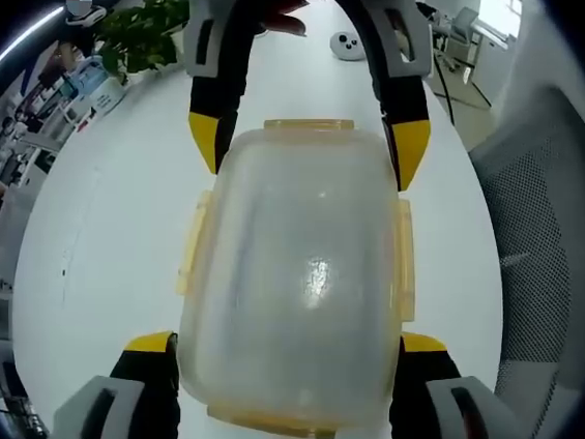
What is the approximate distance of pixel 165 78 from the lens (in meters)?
0.422

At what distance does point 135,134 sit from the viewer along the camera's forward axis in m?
0.311

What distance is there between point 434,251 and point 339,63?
34.5 centimetres

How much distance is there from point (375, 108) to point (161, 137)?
1.033ft

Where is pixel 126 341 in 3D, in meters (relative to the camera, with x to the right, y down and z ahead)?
(-0.177, 0.125, 0.155)

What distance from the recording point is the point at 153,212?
0.217 metres

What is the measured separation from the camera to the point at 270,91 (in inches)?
11.29

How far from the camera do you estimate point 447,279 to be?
0.149 m

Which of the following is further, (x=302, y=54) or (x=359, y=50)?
(x=302, y=54)

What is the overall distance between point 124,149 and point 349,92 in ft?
1.262

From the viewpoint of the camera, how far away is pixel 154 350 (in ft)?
0.225

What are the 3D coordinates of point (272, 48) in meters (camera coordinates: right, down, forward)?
(-0.044, -0.389, 0.383)

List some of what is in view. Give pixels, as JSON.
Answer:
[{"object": "white desk", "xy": [101, 242]}, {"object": "clear plastic food container", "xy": [292, 283]}]

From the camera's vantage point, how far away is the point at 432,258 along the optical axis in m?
0.159

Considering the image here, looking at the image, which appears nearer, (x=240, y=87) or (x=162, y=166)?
(x=240, y=87)

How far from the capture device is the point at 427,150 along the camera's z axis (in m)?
0.209

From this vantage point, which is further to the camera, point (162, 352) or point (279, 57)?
point (279, 57)

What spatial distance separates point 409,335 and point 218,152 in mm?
151
